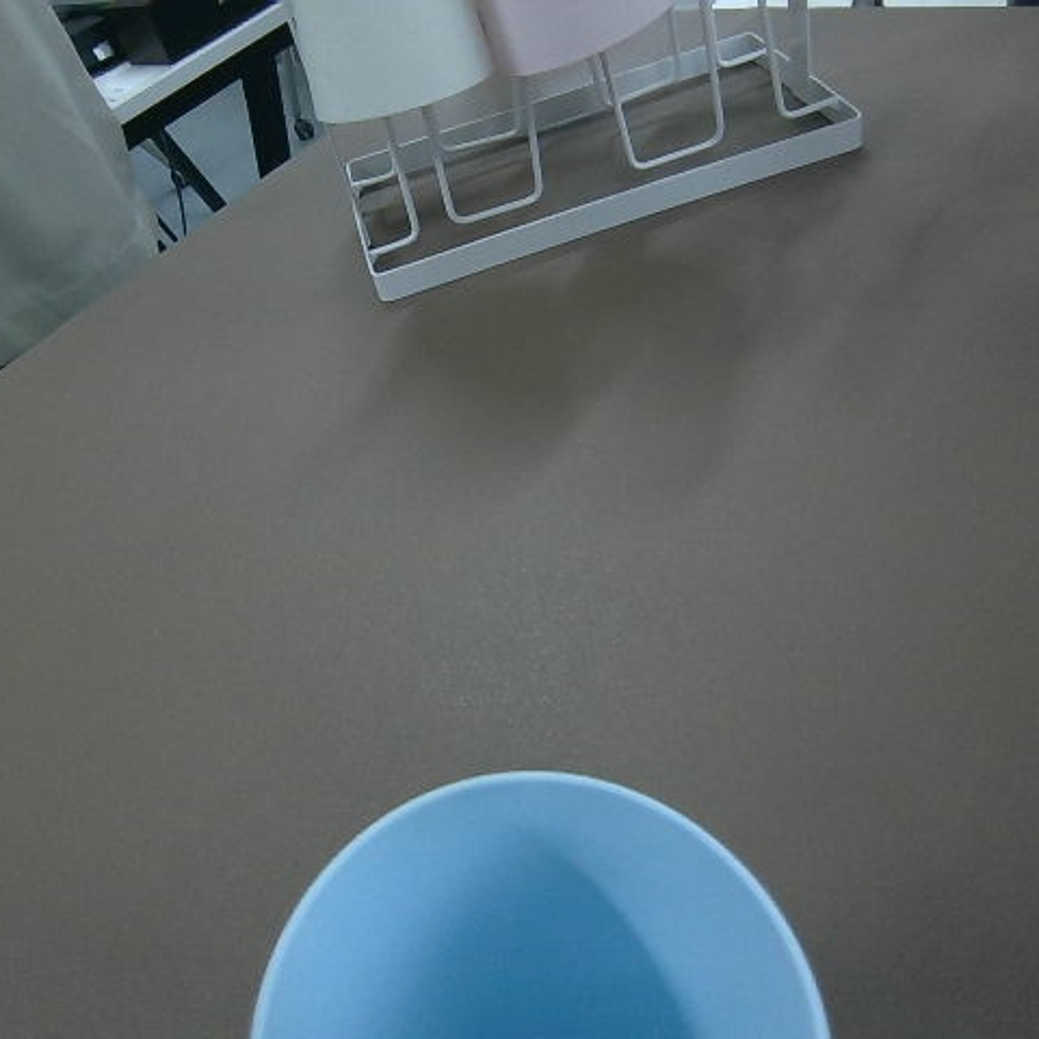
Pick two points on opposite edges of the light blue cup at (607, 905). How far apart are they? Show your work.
Real size ≈ 6.9 cm
Endpoints: (299, 905), (773, 905)
Apparent size = 773 - 299 = 474 px
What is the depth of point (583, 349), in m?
0.386
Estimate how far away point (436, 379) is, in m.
0.396
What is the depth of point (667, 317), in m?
0.387
